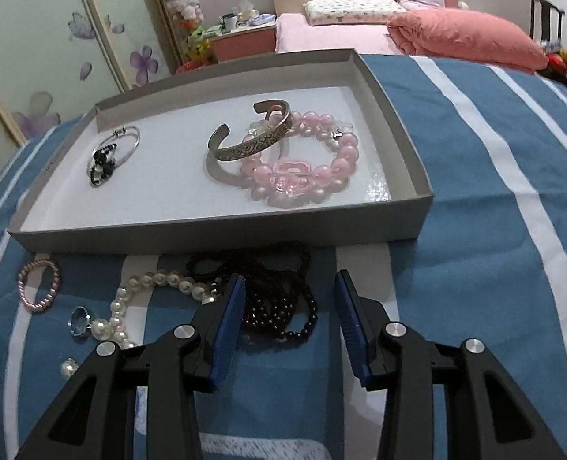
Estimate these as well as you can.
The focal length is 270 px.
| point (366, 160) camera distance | 17 centimetres |
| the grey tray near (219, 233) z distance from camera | 13 centimetres |
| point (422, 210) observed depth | 11 centimetres |
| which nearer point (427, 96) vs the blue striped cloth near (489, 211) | the blue striped cloth near (489, 211) |
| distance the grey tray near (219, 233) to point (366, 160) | 11 centimetres |
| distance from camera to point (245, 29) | 142 centimetres |
